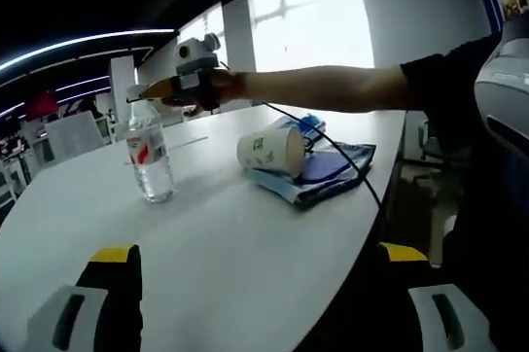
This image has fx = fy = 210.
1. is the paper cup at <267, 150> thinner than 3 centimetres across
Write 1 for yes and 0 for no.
0
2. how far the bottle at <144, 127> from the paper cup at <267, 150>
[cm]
around 17.4 centimetres
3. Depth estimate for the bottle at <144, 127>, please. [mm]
around 250 millimetres
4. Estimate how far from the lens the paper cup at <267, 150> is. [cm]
around 27.3 centimetres
